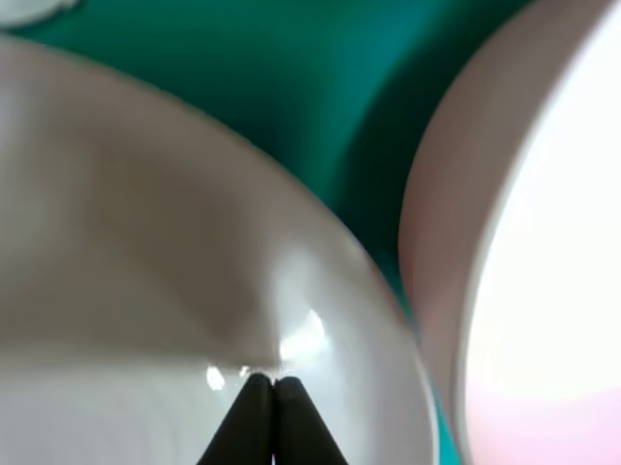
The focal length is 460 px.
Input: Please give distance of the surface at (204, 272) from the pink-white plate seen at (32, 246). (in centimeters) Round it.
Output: approx. 4 centimeters
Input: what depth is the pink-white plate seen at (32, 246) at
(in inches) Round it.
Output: approx. 4 inches
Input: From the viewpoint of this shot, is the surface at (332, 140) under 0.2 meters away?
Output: yes
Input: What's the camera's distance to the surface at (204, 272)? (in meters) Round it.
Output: approx. 0.09 meters
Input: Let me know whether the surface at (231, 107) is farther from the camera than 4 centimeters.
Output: yes
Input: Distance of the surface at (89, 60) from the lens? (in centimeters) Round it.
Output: approx. 8 centimeters
